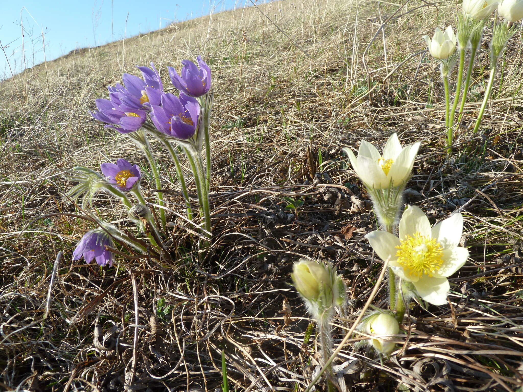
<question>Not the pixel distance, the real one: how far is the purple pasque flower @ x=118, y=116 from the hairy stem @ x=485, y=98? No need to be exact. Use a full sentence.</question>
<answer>The distance separating the purple pasque flower @ x=118, y=116 and the hairy stem @ x=485, y=98 is roughly 0.39 m.</answer>
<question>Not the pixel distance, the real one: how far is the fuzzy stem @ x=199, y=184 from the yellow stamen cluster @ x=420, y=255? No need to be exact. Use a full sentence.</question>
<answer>The distance separating the fuzzy stem @ x=199, y=184 and the yellow stamen cluster @ x=420, y=255 is roughly 0.20 m.</answer>
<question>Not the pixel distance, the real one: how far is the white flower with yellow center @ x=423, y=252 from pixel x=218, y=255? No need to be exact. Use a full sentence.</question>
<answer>The distance separating the white flower with yellow center @ x=423, y=252 and pixel x=218, y=255 is roughly 0.21 m.</answer>
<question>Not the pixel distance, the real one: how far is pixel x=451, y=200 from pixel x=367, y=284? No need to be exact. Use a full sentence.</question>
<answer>The distance separating pixel x=451, y=200 and pixel x=367, y=284 is roughly 0.14 m.</answer>
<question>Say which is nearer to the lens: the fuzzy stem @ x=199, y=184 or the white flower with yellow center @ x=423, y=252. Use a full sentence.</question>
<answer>In the depth comparison of the fuzzy stem @ x=199, y=184 and the white flower with yellow center @ x=423, y=252, the closer one is the white flower with yellow center.</answer>
